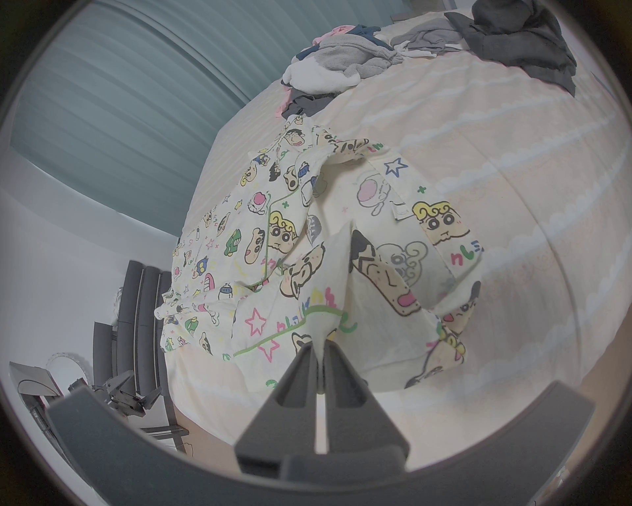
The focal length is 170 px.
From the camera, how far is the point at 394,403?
0.090 m

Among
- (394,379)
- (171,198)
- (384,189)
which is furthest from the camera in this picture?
(171,198)

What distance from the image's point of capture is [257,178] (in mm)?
279

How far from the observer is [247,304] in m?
0.153

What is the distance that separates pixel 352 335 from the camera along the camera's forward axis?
0.085 m

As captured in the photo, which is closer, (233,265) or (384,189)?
(384,189)

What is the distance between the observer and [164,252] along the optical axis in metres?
1.513

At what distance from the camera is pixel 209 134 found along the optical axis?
3.397 feet

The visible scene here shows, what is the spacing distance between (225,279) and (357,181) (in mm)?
225

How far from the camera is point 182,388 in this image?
220 millimetres

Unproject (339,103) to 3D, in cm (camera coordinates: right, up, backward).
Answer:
(4.4, 28.1, -25.6)

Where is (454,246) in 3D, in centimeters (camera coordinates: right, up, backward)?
(10.1, 0.4, -10.3)

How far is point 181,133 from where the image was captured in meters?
0.932

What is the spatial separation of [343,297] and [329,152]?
0.134m

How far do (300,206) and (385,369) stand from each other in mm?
162

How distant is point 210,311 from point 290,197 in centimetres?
20.1

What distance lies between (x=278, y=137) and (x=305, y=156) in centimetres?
20.8

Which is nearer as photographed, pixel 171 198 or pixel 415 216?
pixel 415 216

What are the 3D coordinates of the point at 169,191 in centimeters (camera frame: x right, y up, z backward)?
(-141.2, 58.9, -127.3)

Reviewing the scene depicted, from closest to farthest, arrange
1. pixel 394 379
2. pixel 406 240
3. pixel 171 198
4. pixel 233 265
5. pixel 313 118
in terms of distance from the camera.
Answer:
1. pixel 394 379
2. pixel 406 240
3. pixel 233 265
4. pixel 313 118
5. pixel 171 198

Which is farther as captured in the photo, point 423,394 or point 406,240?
point 406,240

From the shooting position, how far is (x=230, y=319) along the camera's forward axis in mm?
195

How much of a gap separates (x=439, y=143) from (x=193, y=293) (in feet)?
1.459
